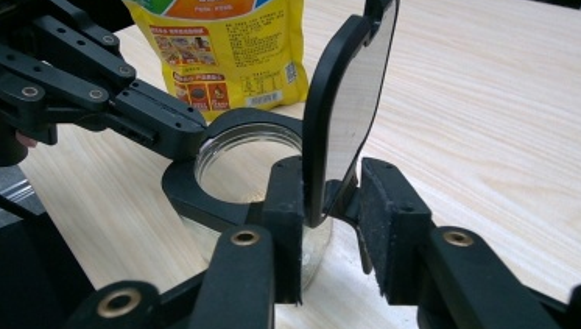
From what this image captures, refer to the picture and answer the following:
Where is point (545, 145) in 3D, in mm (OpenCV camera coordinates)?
(213, -16, 272)

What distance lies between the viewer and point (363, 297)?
0.663 feet

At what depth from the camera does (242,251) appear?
0.213 feet

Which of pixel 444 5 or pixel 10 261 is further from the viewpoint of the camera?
pixel 444 5

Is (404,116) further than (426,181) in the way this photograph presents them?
Yes

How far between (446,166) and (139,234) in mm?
239

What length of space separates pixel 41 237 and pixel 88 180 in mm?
105

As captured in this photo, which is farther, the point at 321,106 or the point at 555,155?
the point at 555,155

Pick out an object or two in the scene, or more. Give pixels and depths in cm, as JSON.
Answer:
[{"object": "collar", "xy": [179, 191], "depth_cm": 16.0}, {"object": "pouch", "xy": [223, 39], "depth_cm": 26.5}]

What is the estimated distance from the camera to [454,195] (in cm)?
24.6

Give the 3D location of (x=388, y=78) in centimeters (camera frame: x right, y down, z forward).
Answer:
(10.4, -9.1, 35.4)

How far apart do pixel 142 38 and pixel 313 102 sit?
1.517ft

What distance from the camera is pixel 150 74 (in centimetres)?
39.7

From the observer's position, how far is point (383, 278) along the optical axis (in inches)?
3.15

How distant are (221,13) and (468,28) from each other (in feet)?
1.072

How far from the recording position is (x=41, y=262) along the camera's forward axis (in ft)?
1.058

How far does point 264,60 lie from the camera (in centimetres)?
28.4

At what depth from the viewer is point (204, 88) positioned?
0.305 metres
